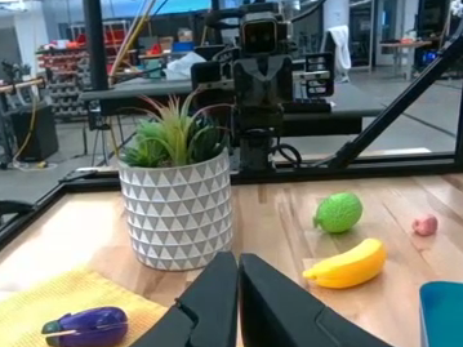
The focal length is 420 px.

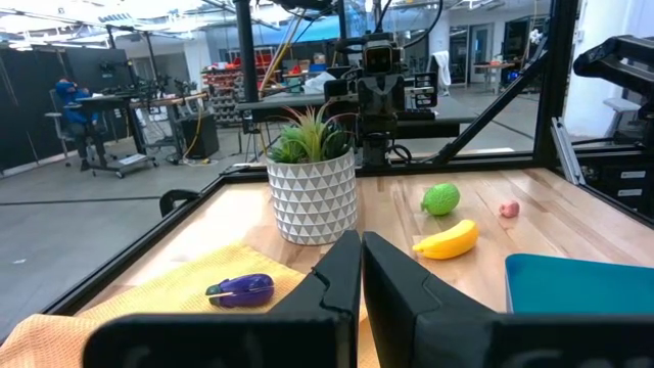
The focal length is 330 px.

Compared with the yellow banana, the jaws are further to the left in the image.
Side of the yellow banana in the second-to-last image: right.
